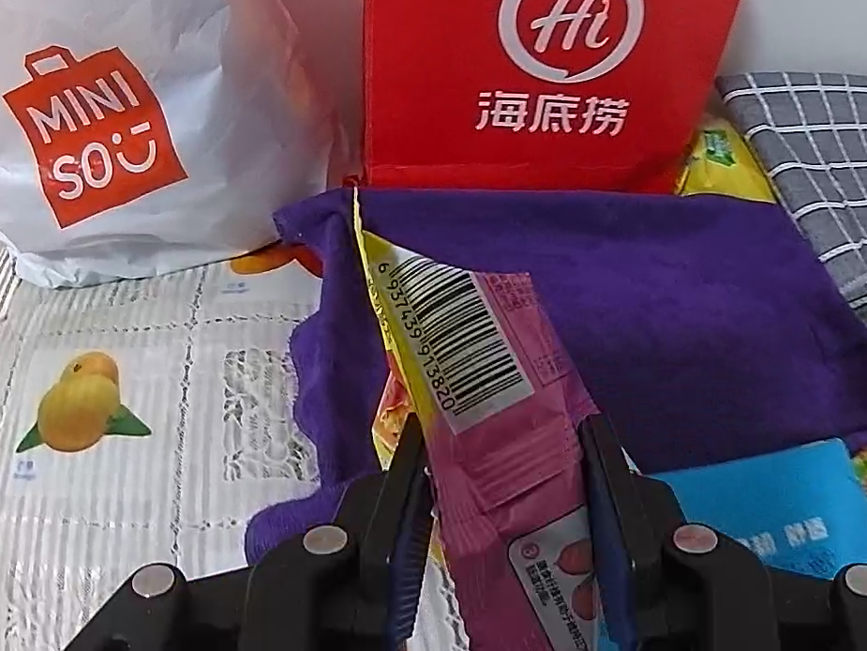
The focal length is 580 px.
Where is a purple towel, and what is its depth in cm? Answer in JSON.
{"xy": [701, 320], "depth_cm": 35.8}
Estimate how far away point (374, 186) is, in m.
0.355
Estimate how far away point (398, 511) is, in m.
0.082
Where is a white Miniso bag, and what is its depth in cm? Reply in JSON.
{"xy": [97, 40], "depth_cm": 19.8}
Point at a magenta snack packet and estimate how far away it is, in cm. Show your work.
Pixel: (493, 384)
Edges: (436, 493), (580, 453)
Size in the image = √((580 - 436)² + (493 - 453)²) = 149 px
Physical size ≈ 2.6 cm
Depth = focal length · physical size / size in the image = 580 · 2.6 / 149 = 10.1 cm
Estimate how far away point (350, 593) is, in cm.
6.9
